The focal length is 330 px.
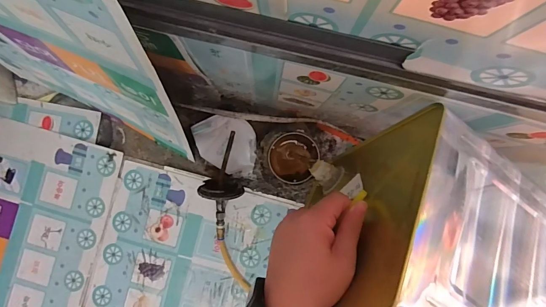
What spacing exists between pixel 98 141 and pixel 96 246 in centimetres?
20.6

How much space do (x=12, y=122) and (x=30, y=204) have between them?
16.8cm

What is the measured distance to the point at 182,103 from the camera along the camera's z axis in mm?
633

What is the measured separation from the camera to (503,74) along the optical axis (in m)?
0.242

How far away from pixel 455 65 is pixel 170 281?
0.603 m

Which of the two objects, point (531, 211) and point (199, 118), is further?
point (199, 118)

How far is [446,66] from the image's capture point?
25.9 cm

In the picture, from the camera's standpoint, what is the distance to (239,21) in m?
0.274

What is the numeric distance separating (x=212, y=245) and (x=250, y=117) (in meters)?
0.259

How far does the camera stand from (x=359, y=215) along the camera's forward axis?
32.4 centimetres

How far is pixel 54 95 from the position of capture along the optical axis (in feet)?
2.164

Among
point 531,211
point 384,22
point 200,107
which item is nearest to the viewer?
point 384,22

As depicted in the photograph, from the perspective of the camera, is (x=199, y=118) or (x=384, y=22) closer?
(x=384, y=22)

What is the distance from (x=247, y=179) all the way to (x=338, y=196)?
32.8cm

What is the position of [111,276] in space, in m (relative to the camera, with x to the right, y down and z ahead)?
(-0.317, 0.240, 0.642)

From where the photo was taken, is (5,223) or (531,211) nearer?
(531,211)

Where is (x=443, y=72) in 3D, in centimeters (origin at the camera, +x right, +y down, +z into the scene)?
(13.9, -6.6, 26.6)

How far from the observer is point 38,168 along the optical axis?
65.0 centimetres

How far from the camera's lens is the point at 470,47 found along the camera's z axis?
220mm

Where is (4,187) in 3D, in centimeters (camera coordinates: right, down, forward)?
(-53.7, 6.7, 65.6)

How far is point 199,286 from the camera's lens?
63.8 centimetres

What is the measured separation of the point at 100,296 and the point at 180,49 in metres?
0.528

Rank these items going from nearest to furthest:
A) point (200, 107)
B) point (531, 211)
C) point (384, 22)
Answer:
point (384, 22) → point (531, 211) → point (200, 107)
